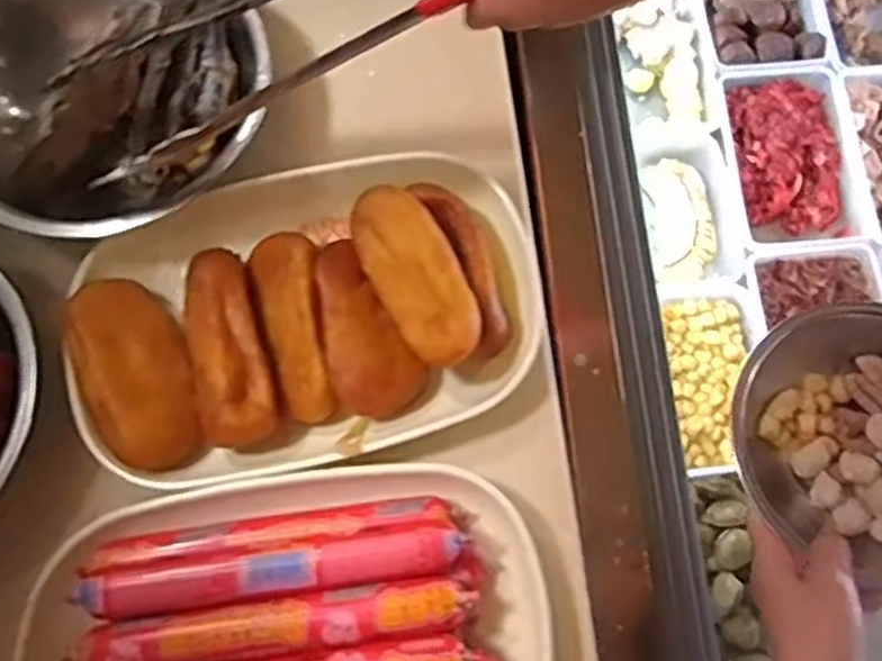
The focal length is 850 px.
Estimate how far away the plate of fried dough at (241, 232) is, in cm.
39.6
